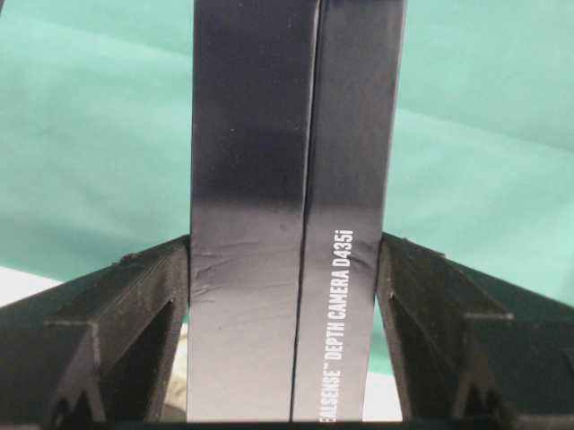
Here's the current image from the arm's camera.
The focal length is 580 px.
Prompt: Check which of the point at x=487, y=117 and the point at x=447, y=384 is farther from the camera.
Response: the point at x=487, y=117

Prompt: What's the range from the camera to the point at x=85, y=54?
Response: 18.4in

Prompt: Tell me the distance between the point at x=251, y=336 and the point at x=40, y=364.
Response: 3.0in

